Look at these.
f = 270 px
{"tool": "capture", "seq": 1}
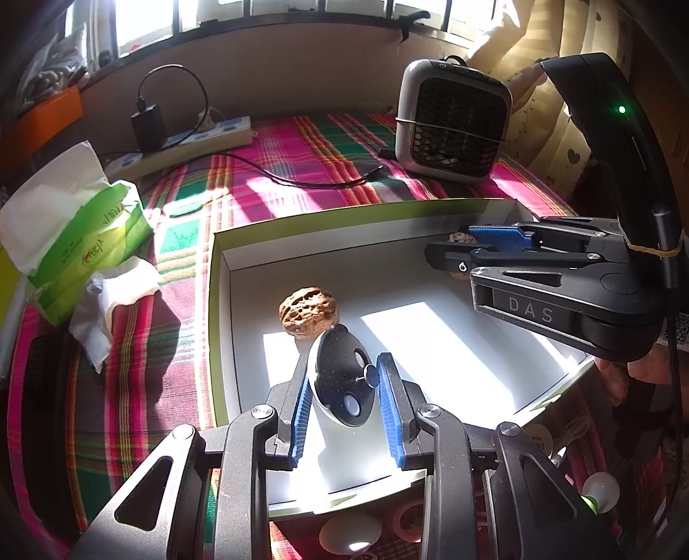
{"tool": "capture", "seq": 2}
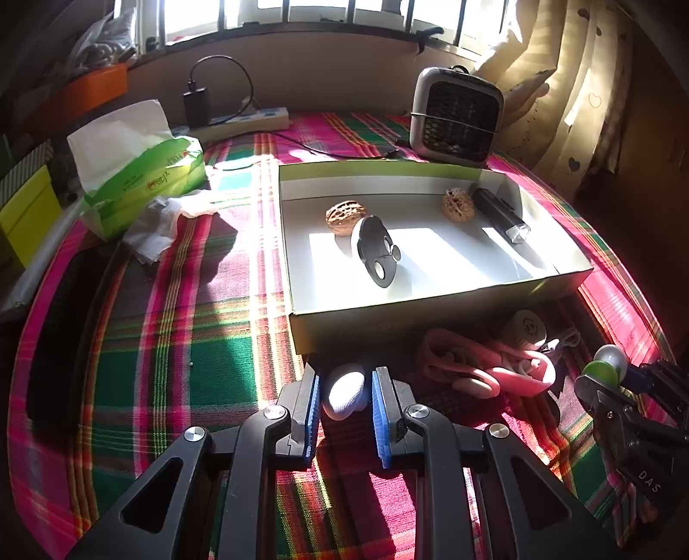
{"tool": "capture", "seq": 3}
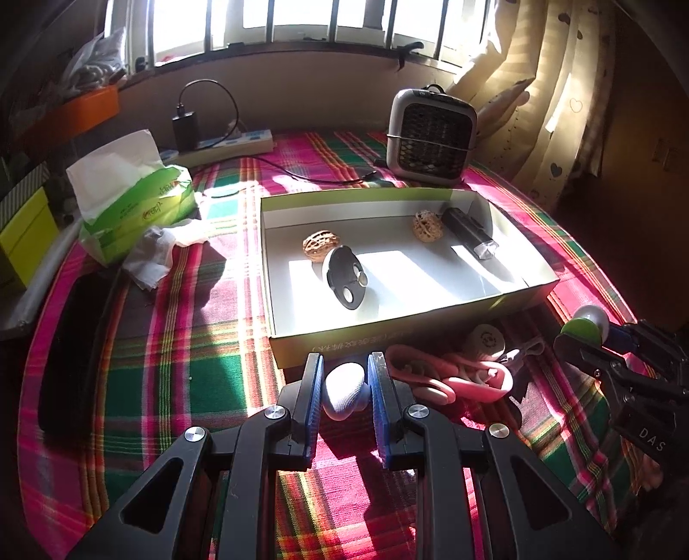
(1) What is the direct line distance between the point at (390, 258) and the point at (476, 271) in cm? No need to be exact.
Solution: 8
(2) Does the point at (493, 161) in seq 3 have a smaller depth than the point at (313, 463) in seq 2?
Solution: No
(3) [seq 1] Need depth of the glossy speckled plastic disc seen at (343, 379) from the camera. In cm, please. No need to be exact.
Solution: 10
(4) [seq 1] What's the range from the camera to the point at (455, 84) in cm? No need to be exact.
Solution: 17
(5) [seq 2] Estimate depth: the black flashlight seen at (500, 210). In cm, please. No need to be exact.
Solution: 21
